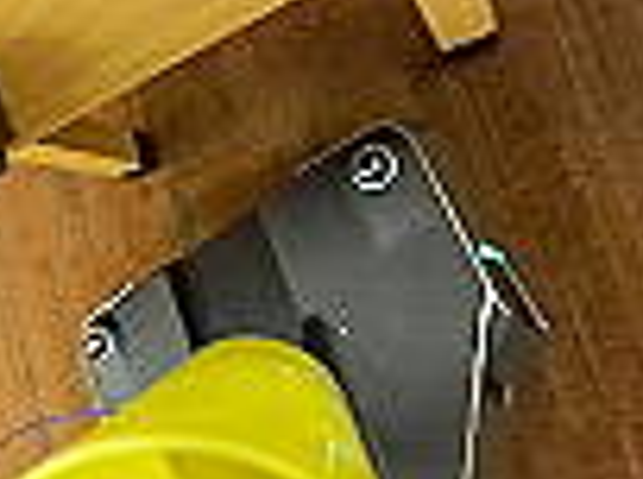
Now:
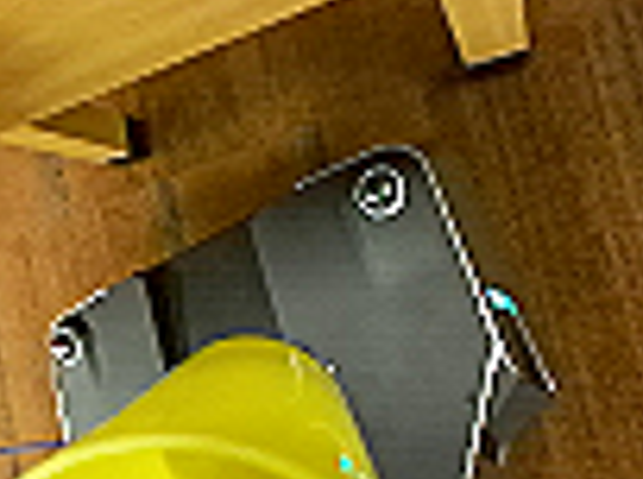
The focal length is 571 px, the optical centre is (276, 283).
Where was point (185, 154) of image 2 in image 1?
[192, 161]
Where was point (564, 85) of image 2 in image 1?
[534, 60]
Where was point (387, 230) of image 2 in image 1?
[383, 199]
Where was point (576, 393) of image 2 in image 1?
[575, 343]
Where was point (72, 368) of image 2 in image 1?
[106, 362]
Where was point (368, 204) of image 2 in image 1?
[362, 180]
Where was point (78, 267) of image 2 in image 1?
[99, 279]
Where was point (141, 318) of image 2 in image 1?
[167, 307]
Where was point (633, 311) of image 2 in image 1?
[619, 260]
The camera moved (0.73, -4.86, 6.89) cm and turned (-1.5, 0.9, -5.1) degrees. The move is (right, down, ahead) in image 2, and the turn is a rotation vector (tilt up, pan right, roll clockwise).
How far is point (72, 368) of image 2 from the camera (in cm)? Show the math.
In image 1: (106, 362)
Lens distortion: small
Corrected for the turn = (106, 362) rotated by (1.5, -0.9, 5.1) degrees = (91, 331)
Shift in y = 331 - 368 = -37 px
Pixels from centre = 331 - 283 = 48 px
Depth = (focal length · move down - pixels from centre · move ahead) / shift = (571 · (-4.86) - 48 · 6.89) / (-37) = (-2775.06 - 330.72) / (-37) = -3105.78 / (-37) = 83.9 cm
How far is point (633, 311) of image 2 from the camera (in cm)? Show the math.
In image 1: (619, 260)
Lens distortion: small
Corrected for the turn = (619, 260) rotated by (1.5, -0.9, 5.1) degrees = (608, 275)
Shift in y = 275 - 311 = -36 px
Pixels from centre = 275 - 283 = -8 px
Depth = (focal length · move down - pixels from centre · move ahead) / shift = (571 · (-4.86) - (-8) · 6.89) / (-36) = (-2775.06 - (-55.12)) / (-36) = -2719.94 / (-36) = 75.6 cm
